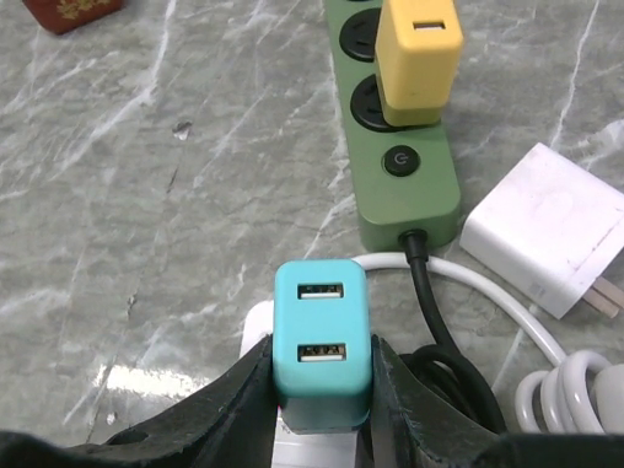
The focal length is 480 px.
- In a right-to-left scan of the image, is the white adapter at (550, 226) met after or before the midpoint?
- Before.
- If a person looks straight into the lens, is the plug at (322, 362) on their left side relative to the white adapter?
- No.
- Suppose a cable pulls the white adapter and the plug toward the lens at the same speed. Does the white adapter arrive first?
- No.
- If a cord tied at the lens exactly reached the white adapter, would it be too short for the plug?
- No.
